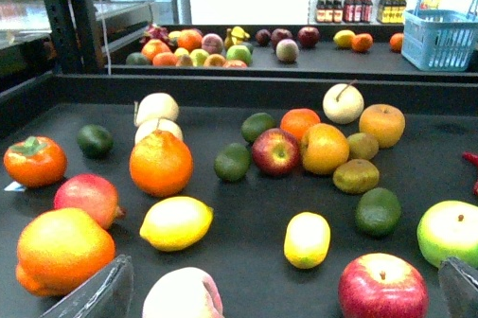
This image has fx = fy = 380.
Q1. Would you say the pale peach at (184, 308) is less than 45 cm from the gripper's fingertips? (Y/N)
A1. Y

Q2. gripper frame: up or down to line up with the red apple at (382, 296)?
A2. down

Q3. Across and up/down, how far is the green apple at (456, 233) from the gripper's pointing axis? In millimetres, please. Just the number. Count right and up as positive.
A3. (225, -192)

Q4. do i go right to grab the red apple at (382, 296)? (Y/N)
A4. Y

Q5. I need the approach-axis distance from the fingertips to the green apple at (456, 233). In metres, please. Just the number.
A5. 0.270

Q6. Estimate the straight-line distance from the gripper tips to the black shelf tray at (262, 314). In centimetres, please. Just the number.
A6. 32.9

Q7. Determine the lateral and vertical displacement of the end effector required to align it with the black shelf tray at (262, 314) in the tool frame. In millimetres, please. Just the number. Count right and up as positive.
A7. (2, -255)

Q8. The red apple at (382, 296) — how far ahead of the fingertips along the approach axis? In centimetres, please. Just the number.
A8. 16.8

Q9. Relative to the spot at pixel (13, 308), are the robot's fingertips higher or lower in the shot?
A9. higher

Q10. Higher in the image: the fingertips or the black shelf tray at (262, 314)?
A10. the fingertips

